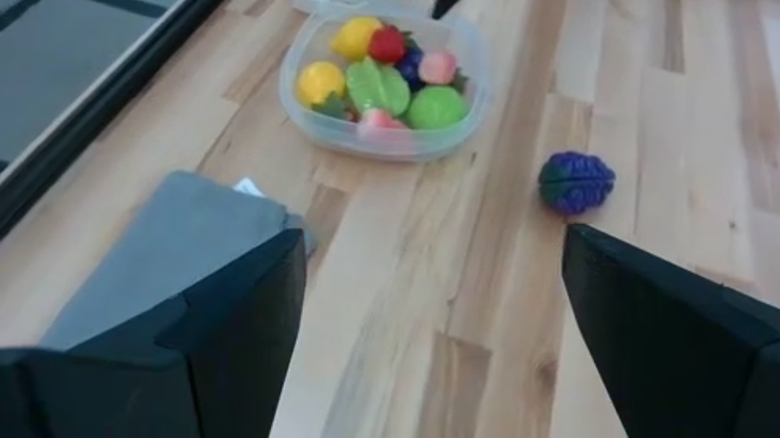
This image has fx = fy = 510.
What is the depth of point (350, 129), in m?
0.392
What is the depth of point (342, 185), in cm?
41.8
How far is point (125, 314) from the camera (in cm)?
33.3
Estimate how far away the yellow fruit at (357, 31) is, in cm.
46.6
